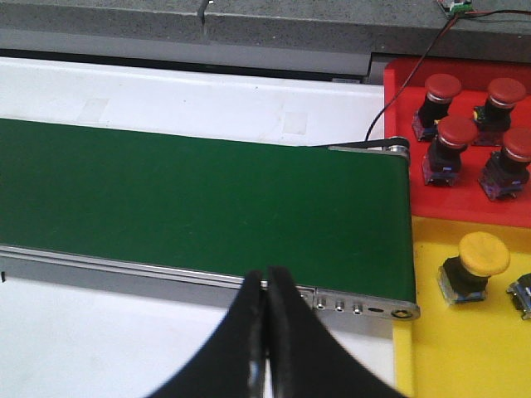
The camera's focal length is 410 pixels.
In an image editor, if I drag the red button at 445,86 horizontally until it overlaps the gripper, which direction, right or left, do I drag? left
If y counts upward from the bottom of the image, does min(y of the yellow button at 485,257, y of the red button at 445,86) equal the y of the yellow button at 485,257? yes
